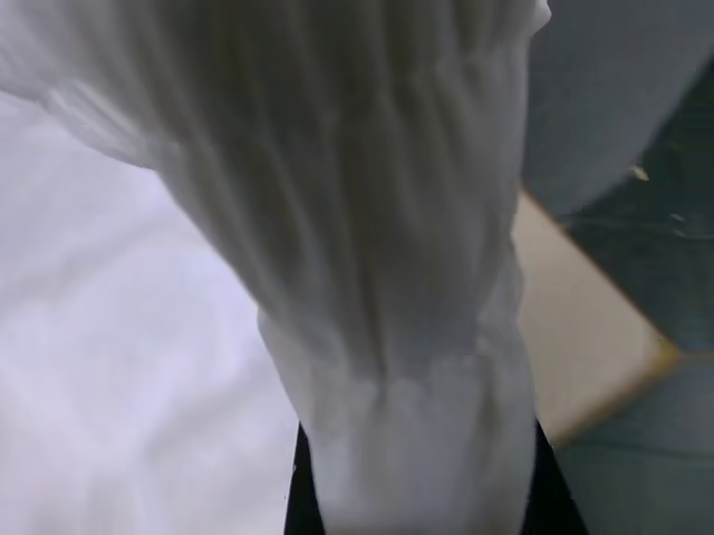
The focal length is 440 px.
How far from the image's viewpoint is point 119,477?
0.462 feet

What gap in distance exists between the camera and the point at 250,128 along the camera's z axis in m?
0.075

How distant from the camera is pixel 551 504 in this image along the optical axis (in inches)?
2.35

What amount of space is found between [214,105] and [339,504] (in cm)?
6.5

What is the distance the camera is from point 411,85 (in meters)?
0.080

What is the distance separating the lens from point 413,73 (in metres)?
0.080

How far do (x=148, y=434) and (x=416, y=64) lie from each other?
0.455ft

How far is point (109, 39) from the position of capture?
7.5 centimetres

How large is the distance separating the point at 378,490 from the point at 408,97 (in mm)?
66

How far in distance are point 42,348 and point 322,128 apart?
154 mm

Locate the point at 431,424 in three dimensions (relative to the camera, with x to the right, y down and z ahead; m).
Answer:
(0.012, 0.023, 0.063)

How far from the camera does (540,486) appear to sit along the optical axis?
6.1 centimetres

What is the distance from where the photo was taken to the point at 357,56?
0.239ft

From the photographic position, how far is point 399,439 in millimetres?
63

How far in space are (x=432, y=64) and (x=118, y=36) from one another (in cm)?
5.6

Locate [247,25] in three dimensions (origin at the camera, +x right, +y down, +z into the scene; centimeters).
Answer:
(-1.6, -3.7, 6.7)

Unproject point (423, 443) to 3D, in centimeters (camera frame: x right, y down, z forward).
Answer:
(1.0, 2.5, 6.2)
